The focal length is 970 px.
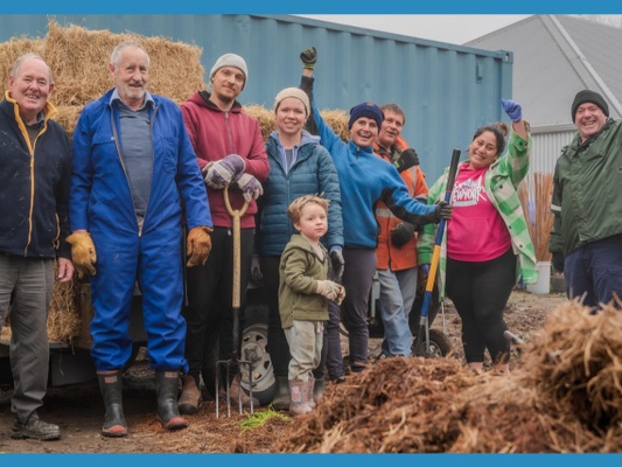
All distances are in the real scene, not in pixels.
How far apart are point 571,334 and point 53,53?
3.70 m

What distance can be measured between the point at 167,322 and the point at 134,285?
262mm

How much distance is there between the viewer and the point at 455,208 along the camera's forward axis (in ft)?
19.2

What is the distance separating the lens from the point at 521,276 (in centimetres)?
568

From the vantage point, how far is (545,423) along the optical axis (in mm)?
3363

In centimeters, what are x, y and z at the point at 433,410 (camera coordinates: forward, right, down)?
(373, 47, 68)

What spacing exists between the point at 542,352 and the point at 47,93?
8.79 ft

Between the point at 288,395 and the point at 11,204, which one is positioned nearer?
the point at 11,204

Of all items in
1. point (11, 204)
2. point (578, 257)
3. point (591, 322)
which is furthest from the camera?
point (578, 257)

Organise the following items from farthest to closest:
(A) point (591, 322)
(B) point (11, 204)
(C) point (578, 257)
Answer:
(C) point (578, 257), (B) point (11, 204), (A) point (591, 322)

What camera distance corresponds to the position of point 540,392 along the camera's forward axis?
3.45 metres

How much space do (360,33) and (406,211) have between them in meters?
3.52

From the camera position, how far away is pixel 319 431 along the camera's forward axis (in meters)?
4.02

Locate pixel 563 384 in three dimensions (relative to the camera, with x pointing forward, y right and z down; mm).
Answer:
(3403, 889, 533)

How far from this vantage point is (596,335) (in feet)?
10.7

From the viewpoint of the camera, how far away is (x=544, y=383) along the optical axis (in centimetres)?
344

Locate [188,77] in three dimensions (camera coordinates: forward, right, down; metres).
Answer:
(6.34, -0.80, -1.02)

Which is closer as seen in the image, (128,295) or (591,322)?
(591,322)

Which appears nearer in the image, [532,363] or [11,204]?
[532,363]

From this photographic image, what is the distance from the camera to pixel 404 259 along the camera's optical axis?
19.8 ft

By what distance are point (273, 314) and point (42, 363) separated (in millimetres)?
1274

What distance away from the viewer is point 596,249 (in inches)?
209

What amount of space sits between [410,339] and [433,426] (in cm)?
234
